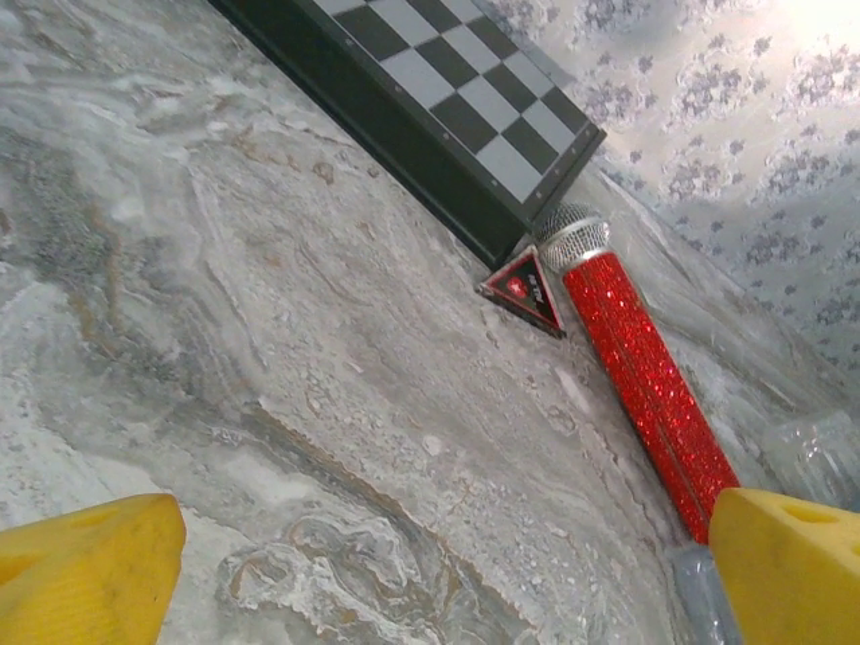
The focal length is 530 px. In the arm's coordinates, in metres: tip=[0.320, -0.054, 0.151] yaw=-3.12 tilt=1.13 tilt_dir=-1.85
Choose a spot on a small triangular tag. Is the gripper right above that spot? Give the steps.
Small triangular tag: at (518, 288)
Going straight down, the gripper lands at: (242, 597)
Error right in the picture: about 0.131 m
Error up in the picture: about 0.184 m
Picture right, in the arm's axes = (cos(yaw), sin(yaw)) = (cos(-3.12), sin(-3.12)) = (-1.000, -0.022)
Picture up, in the arm's axes = (-sin(yaw), cos(yaw)) = (0.022, -1.000)
Move = error right * picture right + error up * picture up = 0.131 * (-1.000, -0.022) + 0.184 * (0.022, -1.000) = (-0.127, -0.187) m
Target = tip + move = (0.320, -0.054) + (-0.127, -0.187) = (0.193, -0.241) m
Distance to move = sqrt((-0.127)^2 + (-0.187)^2) = 0.226 m
Lined up (within 0.02 m)? 0.226 >= 0.02, so no
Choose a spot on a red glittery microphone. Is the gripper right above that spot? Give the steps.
Red glittery microphone: at (681, 446)
Going straight down, the gripper lands at: (242, 597)
Error right in the picture: about 0.229 m
Error up in the picture: about 0.092 m
Picture right, in the arm's axes = (cos(yaw), sin(yaw)) = (cos(-3.12), sin(-3.12)) = (-1.000, -0.022)
Picture up, in the arm's axes = (-sin(yaw), cos(yaw)) = (0.022, -1.000)
Move = error right * picture right + error up * picture up = 0.229 * (-1.000, -0.022) + 0.092 * (0.022, -1.000) = (-0.227, -0.097) m
Target = tip + move = (0.320, -0.054) + (-0.227, -0.097) = (0.093, -0.151) m
Distance to move = sqrt((-0.227)^2 + (-0.097)^2) = 0.247 m
Lined up (within 0.02 m)? 0.247 >= 0.02, so no
